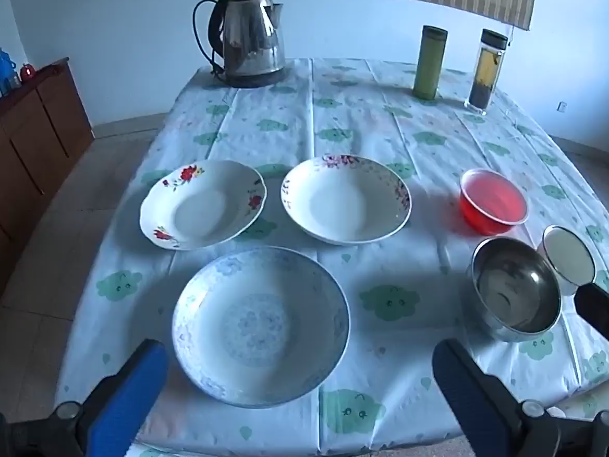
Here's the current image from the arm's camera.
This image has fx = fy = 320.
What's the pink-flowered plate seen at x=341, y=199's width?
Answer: ~17.2 cm.
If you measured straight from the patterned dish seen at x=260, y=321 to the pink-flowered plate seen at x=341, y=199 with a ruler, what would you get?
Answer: ~21.2 cm.
